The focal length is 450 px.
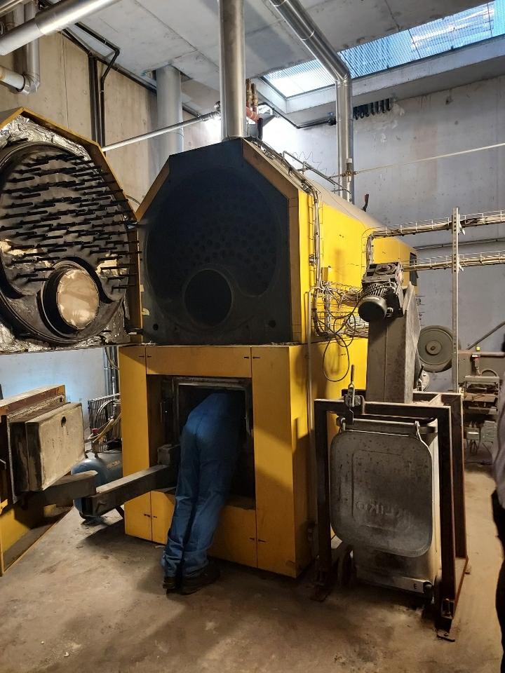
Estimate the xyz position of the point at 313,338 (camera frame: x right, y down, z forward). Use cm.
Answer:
(36, 1, 268)

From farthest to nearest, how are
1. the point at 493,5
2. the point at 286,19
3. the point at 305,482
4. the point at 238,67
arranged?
the point at 493,5, the point at 286,19, the point at 238,67, the point at 305,482

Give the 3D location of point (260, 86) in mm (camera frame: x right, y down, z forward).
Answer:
(105, -3266, 5883)

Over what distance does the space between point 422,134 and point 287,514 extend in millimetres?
5767

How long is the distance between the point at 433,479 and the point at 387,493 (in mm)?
258

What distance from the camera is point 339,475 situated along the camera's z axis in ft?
7.45

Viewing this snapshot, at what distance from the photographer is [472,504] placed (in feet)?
11.7

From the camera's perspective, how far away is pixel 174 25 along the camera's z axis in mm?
4531

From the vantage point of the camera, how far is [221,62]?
10.3 ft

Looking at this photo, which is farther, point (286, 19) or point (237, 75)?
point (286, 19)

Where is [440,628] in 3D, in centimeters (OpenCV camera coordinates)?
(88, 136, 210)

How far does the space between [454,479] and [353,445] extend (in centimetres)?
85

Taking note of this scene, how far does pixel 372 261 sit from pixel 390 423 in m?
1.98

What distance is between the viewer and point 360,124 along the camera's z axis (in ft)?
21.8

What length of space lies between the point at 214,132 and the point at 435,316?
13.9ft

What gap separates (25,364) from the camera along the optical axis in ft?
14.6

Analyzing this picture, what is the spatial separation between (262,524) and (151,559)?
777 mm

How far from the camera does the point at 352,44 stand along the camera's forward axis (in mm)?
5145

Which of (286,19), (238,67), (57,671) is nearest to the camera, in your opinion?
(57,671)

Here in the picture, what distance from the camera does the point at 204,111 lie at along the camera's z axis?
6523mm

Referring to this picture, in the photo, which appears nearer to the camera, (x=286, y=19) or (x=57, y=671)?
(x=57, y=671)

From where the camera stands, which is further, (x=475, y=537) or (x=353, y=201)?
(x=353, y=201)

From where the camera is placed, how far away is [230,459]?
8.55 ft
